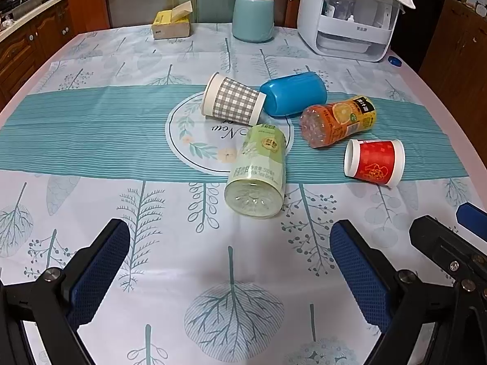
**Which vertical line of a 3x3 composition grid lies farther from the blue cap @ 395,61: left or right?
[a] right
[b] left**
b

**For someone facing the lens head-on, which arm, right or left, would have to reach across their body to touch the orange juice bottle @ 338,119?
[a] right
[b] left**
a

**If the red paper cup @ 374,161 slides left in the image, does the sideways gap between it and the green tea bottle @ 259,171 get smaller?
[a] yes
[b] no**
a

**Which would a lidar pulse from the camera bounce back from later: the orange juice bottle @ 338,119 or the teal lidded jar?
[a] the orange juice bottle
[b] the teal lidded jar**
b

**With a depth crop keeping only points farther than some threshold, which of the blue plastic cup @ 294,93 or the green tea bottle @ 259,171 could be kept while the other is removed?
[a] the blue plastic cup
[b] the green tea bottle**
a

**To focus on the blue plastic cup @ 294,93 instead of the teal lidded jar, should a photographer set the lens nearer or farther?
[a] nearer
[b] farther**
a

